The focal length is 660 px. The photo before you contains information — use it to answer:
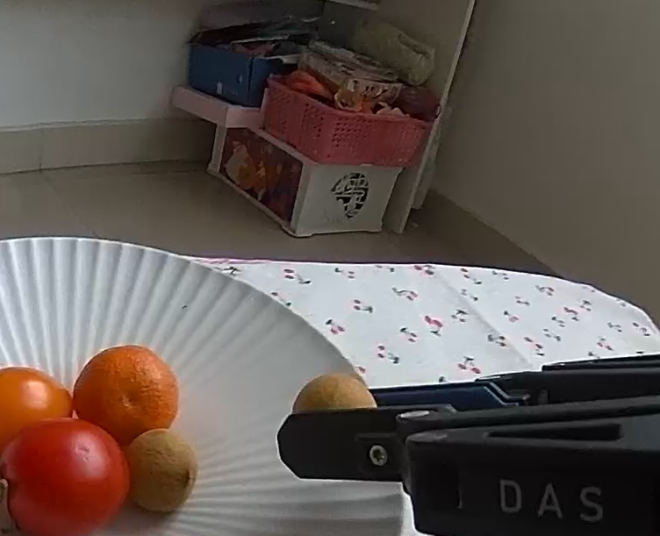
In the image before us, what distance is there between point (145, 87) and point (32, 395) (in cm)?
121.5

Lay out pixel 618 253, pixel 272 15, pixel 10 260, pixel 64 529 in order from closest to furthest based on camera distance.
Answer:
1. pixel 64 529
2. pixel 10 260
3. pixel 618 253
4. pixel 272 15

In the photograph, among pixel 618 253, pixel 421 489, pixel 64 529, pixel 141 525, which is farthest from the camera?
pixel 618 253

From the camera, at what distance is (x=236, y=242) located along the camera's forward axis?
1159 millimetres

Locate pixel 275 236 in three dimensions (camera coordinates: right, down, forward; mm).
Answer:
(-101, -59, 1222)

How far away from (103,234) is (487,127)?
758 millimetres

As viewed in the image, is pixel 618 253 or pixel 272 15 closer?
pixel 618 253

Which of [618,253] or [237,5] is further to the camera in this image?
[237,5]

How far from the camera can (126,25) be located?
1.198m

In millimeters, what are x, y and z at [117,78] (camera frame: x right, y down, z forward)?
(-406, -399, 1247)

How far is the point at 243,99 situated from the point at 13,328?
3.479ft

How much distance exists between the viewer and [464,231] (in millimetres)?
1345

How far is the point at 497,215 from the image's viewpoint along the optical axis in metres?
1.287

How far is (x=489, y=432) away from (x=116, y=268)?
0.197 m

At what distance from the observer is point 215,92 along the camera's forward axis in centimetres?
128.1

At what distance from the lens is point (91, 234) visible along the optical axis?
3.431 ft

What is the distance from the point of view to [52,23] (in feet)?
3.592

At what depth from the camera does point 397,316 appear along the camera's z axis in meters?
0.383

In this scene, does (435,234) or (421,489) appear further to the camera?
(435,234)

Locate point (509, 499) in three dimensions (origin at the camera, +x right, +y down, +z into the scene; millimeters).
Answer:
(31, 36, 100)

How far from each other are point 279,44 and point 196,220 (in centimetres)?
38.4

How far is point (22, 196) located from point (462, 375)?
0.991 metres

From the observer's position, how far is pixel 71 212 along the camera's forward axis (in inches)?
43.01
